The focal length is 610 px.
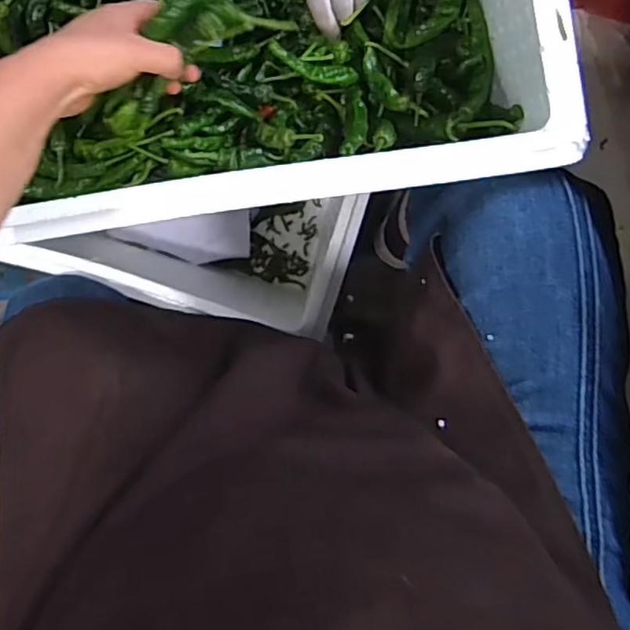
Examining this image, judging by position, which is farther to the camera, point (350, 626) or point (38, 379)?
point (38, 379)

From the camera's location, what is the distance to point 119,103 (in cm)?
46.2

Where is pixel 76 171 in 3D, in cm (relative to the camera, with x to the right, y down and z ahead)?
(-22.9, -14.0, 56.0)

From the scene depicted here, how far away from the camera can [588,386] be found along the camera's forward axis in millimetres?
457

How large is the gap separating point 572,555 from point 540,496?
0.123 ft

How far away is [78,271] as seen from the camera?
2.359 feet

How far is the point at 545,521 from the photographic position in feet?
1.495

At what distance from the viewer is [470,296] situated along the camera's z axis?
47.4 centimetres

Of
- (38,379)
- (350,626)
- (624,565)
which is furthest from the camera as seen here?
(38,379)

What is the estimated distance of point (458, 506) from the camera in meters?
0.402

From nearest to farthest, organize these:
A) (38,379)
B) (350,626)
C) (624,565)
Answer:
(350,626)
(624,565)
(38,379)

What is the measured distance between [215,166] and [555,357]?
34.4 cm

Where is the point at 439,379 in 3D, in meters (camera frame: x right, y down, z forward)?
(0.089, 0.038, 0.473)

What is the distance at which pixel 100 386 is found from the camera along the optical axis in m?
0.602

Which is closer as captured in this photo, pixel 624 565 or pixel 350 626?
pixel 350 626

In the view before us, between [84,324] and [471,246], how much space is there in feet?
1.361

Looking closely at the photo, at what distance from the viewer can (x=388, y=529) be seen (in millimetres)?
366

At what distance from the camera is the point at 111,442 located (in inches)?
22.01

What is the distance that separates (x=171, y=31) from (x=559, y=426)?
396mm

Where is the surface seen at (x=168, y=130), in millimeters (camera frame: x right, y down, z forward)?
(-146, -184, 570)

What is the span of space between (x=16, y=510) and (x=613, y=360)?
48.5cm

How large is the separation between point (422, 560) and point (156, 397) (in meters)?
0.323
